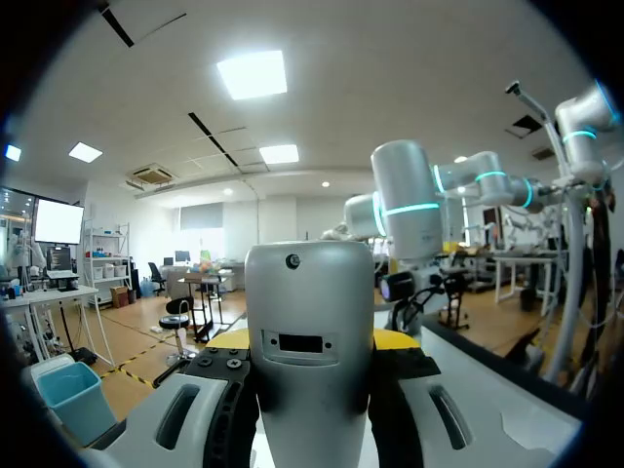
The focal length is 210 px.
Can you tell me which is farther away, the point at (284,196) or the point at (170,160)?
the point at (284,196)
What's the depth to the point at (451,220)?
roughly 4.15 meters
For this image, determine the depth of the point at (436,161).
roughly 3.40 meters
